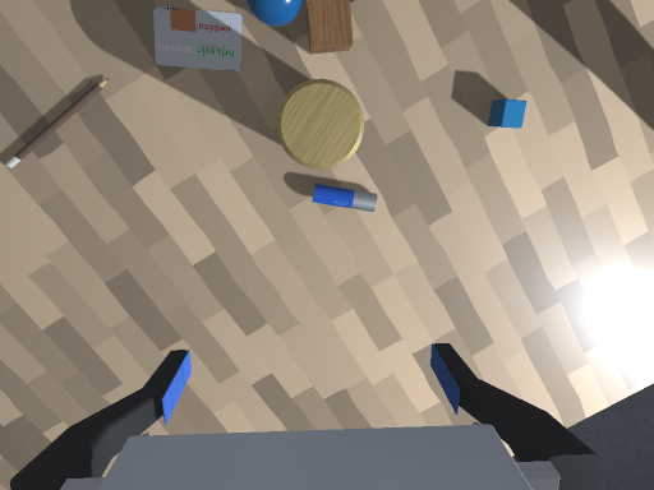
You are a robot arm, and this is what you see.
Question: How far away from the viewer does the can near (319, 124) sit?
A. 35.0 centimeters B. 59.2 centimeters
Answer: A. 35.0 centimeters

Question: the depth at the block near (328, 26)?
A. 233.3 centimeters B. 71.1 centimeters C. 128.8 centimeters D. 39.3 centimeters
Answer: D. 39.3 centimeters

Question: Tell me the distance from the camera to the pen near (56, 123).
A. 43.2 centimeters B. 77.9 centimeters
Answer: A. 43.2 centimeters

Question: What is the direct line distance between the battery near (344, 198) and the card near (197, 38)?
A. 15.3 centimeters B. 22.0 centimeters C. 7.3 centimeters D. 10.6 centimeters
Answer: B. 22.0 centimeters

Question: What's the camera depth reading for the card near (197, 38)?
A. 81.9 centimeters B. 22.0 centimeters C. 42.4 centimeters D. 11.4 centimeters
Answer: C. 42.4 centimeters

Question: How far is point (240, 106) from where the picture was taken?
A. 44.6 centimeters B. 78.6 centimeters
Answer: A. 44.6 centimeters

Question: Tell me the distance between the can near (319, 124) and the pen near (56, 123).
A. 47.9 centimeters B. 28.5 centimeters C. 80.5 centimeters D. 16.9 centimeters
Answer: B. 28.5 centimeters

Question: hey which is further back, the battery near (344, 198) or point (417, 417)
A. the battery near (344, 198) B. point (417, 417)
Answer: B. point (417, 417)

